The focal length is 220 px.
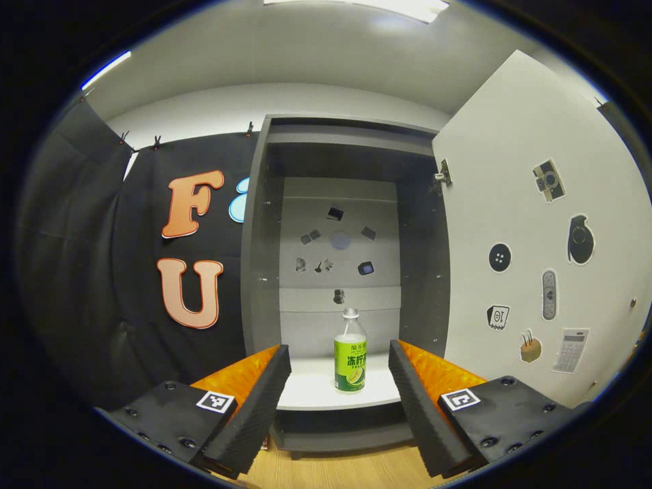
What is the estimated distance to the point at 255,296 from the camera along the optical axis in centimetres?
32.6

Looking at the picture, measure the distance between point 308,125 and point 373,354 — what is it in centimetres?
68.4

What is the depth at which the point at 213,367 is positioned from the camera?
659mm

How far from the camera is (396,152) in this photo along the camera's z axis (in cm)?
40.1

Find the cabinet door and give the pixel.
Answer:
(542, 238)

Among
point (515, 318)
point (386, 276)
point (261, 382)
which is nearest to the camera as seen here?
point (261, 382)

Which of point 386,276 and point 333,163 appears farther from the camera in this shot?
point 386,276

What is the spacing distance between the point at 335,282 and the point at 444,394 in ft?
1.703

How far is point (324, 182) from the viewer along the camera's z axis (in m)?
0.634

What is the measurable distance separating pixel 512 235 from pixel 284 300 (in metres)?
0.531

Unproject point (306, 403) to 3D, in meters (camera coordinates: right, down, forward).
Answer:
(-0.042, 0.331, 0.298)

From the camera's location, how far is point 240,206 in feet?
2.514

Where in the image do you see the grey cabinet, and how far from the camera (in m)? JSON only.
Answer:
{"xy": [257, 238], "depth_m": 0.353}

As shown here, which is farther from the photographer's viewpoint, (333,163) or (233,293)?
(233,293)

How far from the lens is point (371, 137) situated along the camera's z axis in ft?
1.283

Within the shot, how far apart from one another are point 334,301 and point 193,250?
56.6 cm

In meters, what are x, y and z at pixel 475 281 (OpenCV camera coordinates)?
(0.230, 0.065, 0.273)

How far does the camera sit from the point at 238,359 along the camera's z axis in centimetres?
66.5

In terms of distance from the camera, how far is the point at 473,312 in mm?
266
